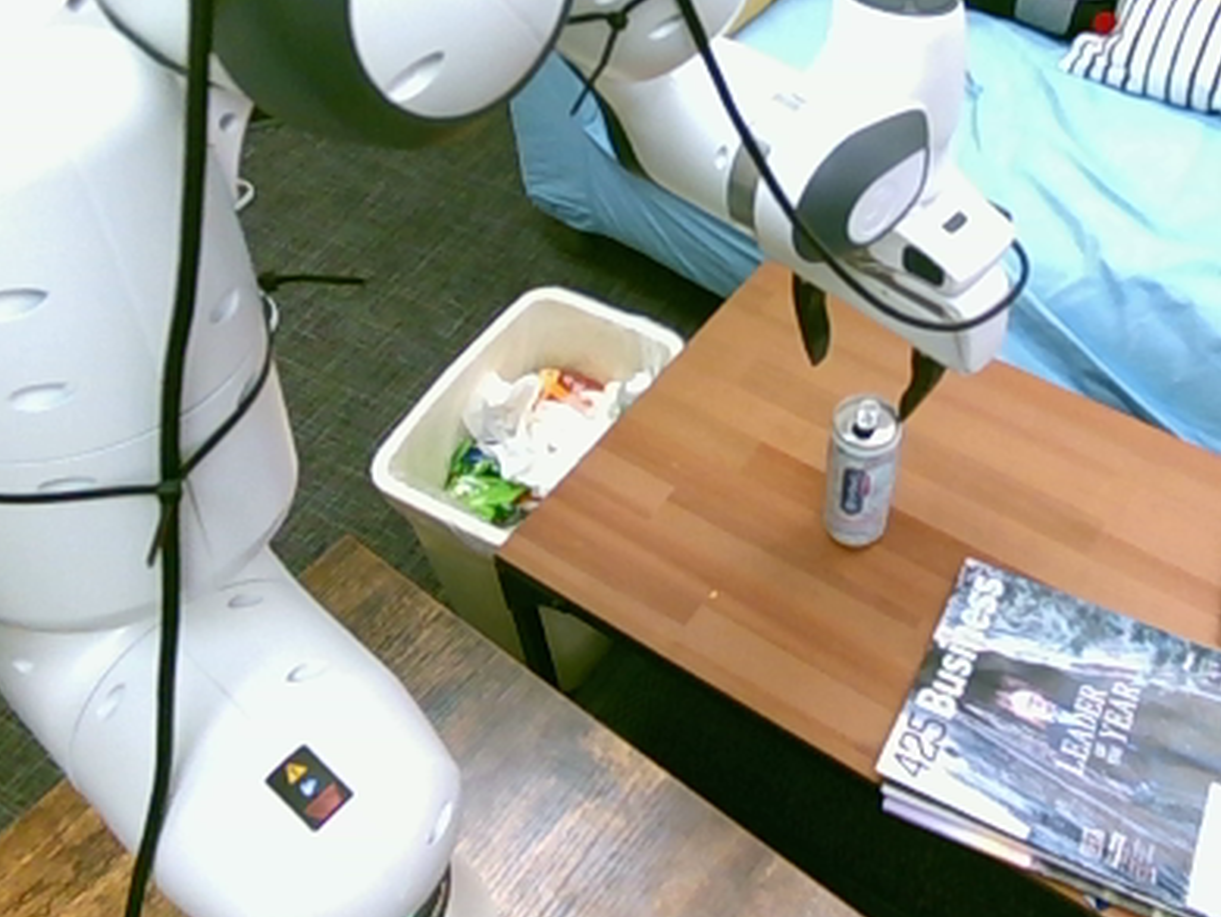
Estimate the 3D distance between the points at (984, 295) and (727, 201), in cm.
19.3
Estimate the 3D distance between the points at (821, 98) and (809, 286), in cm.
25.9
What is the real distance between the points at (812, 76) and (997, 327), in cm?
22.8
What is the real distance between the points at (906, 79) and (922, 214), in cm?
11.3
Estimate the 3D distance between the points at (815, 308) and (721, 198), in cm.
24.1
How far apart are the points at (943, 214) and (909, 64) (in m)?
0.127
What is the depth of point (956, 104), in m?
0.732
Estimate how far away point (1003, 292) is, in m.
0.802
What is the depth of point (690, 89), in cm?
69.9
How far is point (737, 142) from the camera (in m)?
0.681
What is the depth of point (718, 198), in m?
0.704
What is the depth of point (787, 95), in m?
0.680
